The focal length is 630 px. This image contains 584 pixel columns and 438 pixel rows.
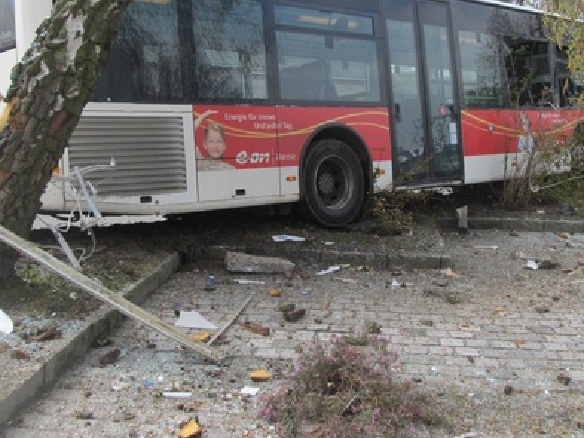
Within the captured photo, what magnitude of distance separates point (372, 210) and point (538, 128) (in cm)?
356

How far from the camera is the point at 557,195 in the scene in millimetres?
9671

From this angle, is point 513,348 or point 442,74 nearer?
point 513,348

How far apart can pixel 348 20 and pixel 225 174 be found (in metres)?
2.72

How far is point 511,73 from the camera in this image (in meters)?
9.95

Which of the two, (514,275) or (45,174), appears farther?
(514,275)

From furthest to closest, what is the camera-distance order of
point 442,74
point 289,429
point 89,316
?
point 442,74
point 89,316
point 289,429

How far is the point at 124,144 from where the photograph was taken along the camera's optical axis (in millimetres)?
5786

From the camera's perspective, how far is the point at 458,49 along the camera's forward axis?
9.11m

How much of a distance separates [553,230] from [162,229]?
5.29 m

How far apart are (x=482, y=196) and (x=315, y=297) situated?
6471mm

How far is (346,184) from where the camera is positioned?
781 centimetres

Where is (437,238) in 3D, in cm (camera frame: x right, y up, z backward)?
(167, -22, -716)

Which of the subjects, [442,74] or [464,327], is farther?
[442,74]

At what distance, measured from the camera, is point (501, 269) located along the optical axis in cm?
659

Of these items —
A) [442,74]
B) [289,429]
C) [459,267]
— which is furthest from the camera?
[442,74]

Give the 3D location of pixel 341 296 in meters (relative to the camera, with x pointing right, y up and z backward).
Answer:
(0.43, -0.67, -5.55)

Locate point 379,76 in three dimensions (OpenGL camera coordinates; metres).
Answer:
(1.14, 1.85, -7.98)

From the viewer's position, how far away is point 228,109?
647 cm

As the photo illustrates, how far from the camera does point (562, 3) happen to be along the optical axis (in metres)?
5.73

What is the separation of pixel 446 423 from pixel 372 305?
2.14 meters

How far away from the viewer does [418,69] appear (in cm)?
854

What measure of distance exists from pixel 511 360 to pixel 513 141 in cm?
645
